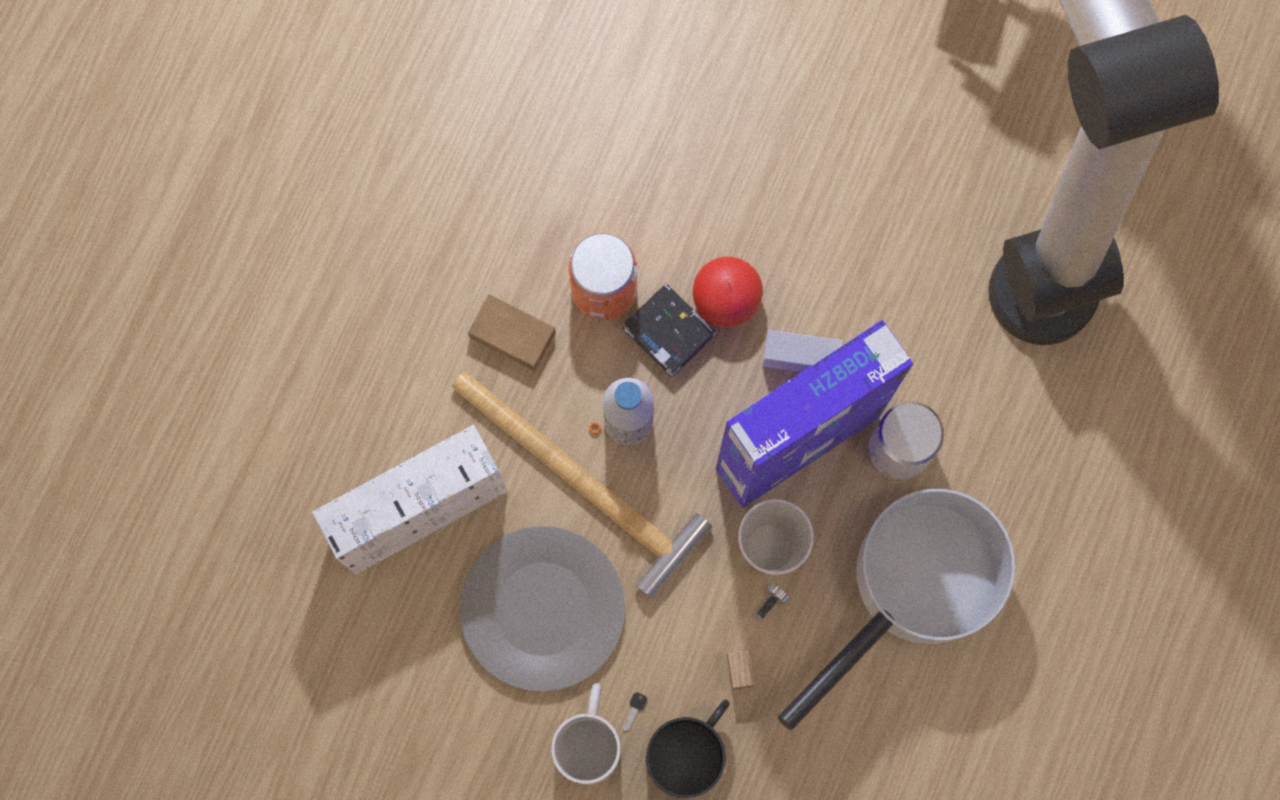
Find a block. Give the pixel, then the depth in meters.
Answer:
[796,350], 2.413 meters

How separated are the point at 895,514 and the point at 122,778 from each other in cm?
94.0

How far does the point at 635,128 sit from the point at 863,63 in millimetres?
291

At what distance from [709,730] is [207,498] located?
646 millimetres

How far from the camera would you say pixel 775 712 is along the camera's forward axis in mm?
2376

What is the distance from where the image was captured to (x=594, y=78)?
8.271ft

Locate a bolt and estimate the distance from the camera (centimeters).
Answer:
(772,600), 238.2 centimeters

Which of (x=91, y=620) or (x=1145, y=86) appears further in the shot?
(x=91, y=620)

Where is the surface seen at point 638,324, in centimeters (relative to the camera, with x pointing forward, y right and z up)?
(243.3, -0.2, 8.9)

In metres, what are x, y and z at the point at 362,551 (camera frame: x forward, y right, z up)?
(2.290, -0.307, -0.168)

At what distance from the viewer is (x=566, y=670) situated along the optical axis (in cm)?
237.3

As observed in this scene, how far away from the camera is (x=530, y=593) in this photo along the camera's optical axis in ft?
7.865

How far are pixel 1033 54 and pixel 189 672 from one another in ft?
4.103

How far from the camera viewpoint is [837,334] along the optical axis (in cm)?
246.0

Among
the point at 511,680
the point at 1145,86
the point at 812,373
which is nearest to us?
the point at 1145,86

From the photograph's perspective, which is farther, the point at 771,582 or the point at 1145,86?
the point at 771,582

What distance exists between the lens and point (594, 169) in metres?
2.499

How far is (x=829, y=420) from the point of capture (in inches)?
84.11

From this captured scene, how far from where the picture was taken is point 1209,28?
253.4cm
